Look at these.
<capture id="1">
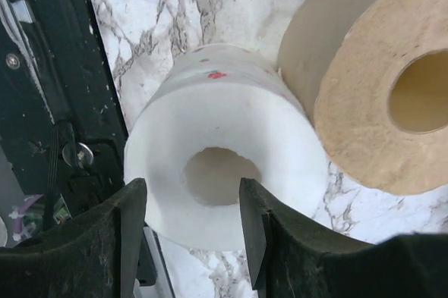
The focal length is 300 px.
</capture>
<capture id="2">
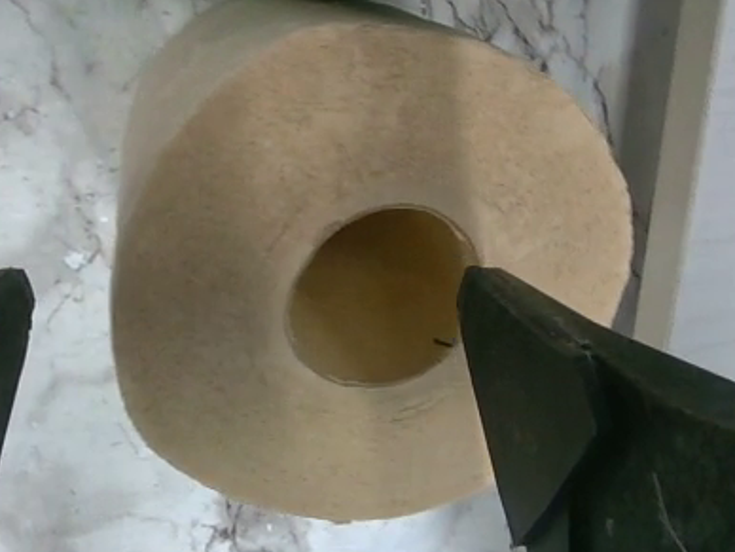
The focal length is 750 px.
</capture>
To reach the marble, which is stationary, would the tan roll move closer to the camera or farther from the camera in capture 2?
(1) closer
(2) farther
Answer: (2)
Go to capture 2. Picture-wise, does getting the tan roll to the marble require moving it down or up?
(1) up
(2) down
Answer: (2)
